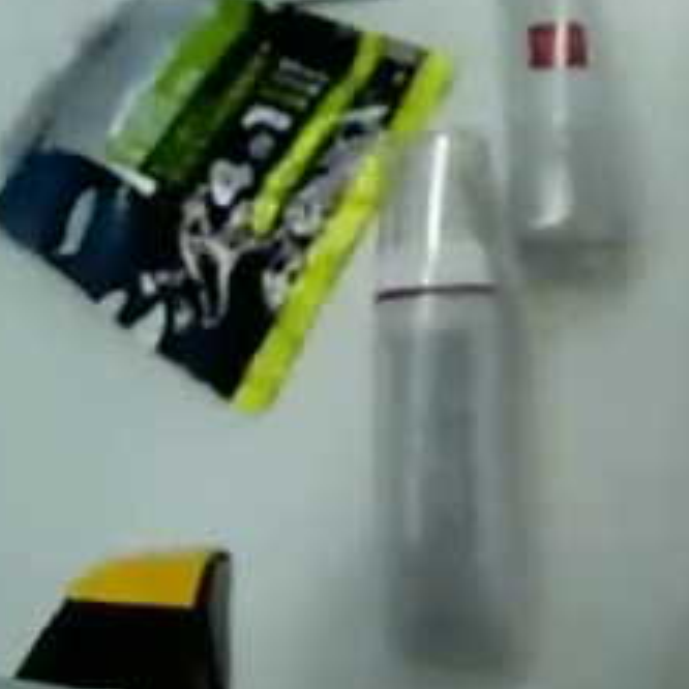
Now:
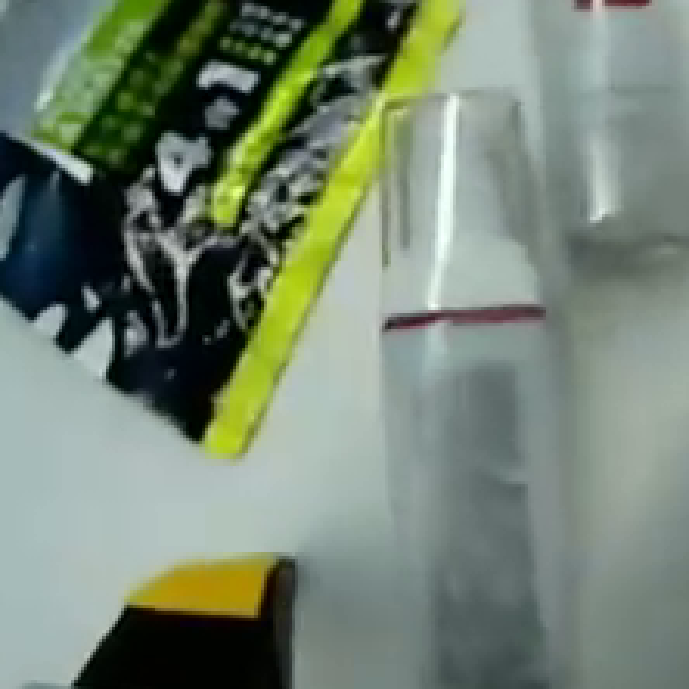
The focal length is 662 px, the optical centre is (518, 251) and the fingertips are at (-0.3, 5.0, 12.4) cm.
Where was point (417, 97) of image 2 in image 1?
[413, 136]
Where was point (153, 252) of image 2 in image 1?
[202, 252]
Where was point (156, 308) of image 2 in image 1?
[202, 296]
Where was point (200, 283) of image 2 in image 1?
[239, 277]
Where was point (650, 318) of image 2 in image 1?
[588, 315]
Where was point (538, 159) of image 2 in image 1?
[501, 181]
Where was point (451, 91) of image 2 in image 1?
[440, 130]
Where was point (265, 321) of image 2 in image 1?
[289, 307]
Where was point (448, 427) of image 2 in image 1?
[419, 373]
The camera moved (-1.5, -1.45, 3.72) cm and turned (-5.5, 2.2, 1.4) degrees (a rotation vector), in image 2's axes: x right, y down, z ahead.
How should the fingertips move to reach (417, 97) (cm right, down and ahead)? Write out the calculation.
Match in image 1: (413, 136)
Lens distortion: small
Without the rotation = (413, 136) rotated by (5.5, -2.2, -1.4) degrees = (381, 71)
Parallax in x = 381 − 417 = -36 px
Pixels from centre = 381 − 518 = -137 px
Depth = (focal length × move right − pixels from centre × move ahead) / parallax = (662 × (-1.5) − (-137) × 3.72) / (-36) = (-993 − (-509.64)) / (-36) = -483.36 / (-36) = 13.4 cm
Right of the camera = (x − centre x) × depth / focal length = (417 − 518) × 13.4 / 662 = -2.0 cm
Down from the camera = (y − centre y) × depth / focal length = (97 − 251) × 13.4 / 662 = -3.1 cm
From the fingertips = (right, down, depth) − fingertips = (-2.0, -3.1, 13.4) − (-0.3, 5.0, 12.4) = (-1.7, -8.1, 1.0) cm
Between the fingers? no
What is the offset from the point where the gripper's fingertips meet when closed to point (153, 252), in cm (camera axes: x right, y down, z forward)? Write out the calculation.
Match in image 1: (202, 252)
Lens distortion: large, but it mostly cancels out here
Without the rotation = (202, 252) rotated by (5.5, -2.2, -1.4) degrees = (168, 196)
Parallax in y = 196 − 252 = -56 px
Pixels from centre = 196 − 251 = -55 px
Depth = (focal length × move down − pixels from centre × move ahead) / parallax = (662 × (-1.45) − (-55) × 3.72) / (-56) = (-959.9 − (-204.6)) / (-56) = -755.3 / (-56) = 13.5 cm
Right of the camera ≈ -8.4 cm
Down from the camera ≈ 0.0 cm
From the fingertips = (right, down, depth) − fingertips = (-8.4, 0.0, 13.5) − (-0.3, 5.0, 12.4) = (-8.1, -5.0, 1.1) cm
Between the fingers? no
